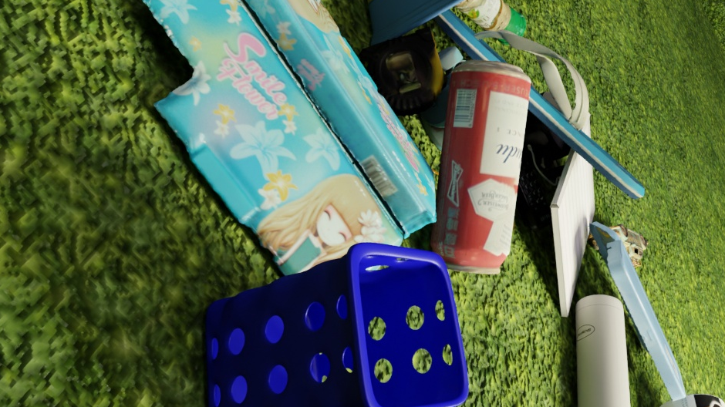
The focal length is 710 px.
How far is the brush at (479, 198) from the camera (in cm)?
66.4
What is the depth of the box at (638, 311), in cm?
83.7
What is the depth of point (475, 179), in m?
0.551
